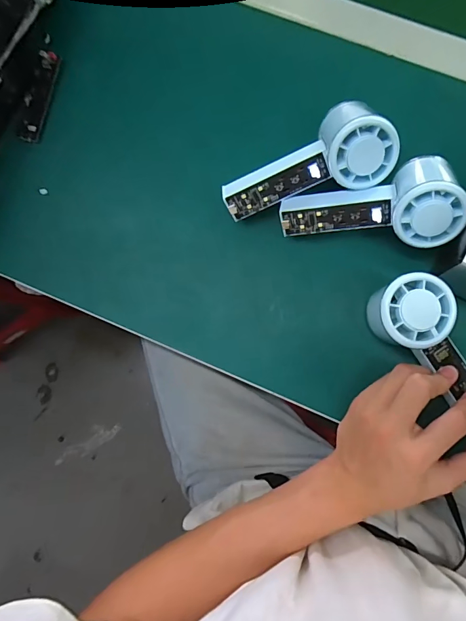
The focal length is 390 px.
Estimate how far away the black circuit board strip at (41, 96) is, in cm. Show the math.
Edges: (52, 51), (25, 142)
Physical size ≈ 9.5 cm
Apparent size = sqrt((52 - 25)^2 + (142 - 51)^2) = 95 px
Depth = focal length * physical size / apparent size = 390 * 9.5 / 95 = 39.0 cm
